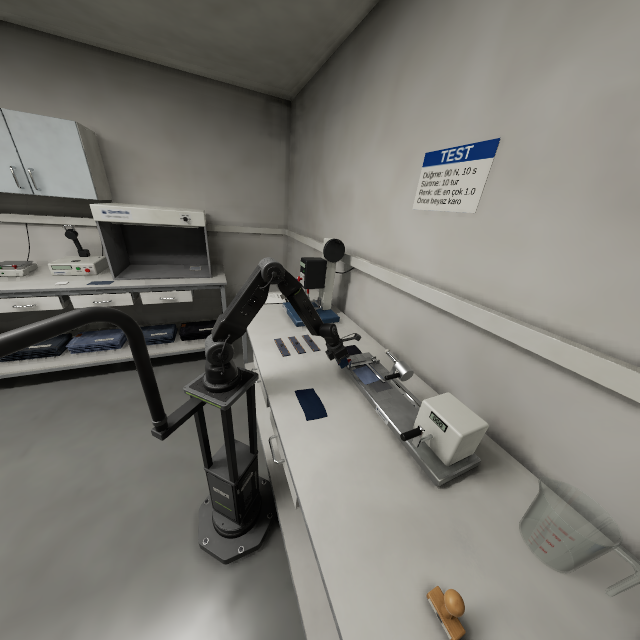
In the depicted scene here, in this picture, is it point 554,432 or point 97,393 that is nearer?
point 554,432

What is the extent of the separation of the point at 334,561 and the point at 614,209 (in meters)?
0.987

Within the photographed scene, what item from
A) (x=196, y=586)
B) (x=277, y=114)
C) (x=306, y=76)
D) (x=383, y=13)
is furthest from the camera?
(x=277, y=114)

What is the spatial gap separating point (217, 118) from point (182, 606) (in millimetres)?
3218

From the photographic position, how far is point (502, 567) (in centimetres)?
50.5

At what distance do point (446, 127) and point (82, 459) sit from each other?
2550 mm

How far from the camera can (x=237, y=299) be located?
743mm

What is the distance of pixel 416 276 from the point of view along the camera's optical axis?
106.3cm

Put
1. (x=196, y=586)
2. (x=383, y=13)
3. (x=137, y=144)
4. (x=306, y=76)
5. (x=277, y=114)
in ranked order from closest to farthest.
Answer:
(x=196, y=586), (x=383, y=13), (x=306, y=76), (x=137, y=144), (x=277, y=114)

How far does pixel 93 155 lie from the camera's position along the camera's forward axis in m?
1.785

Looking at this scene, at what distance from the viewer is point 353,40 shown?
1307 millimetres

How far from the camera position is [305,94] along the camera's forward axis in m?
1.948

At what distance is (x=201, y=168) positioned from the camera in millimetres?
2205

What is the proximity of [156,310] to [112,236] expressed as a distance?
2.913 ft

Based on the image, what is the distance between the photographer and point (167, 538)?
1.139 meters

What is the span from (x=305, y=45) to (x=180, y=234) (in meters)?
1.766

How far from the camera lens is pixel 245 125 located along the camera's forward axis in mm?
2197

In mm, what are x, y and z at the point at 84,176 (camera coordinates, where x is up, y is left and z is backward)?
(1046, 1717, -1701)

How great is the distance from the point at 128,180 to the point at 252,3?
1.633 m

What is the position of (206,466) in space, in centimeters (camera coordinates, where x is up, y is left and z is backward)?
(-62.8, 48.7, -100.0)

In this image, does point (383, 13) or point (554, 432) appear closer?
point (554, 432)

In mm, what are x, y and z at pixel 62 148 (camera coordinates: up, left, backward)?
(1180, 1771, -1605)
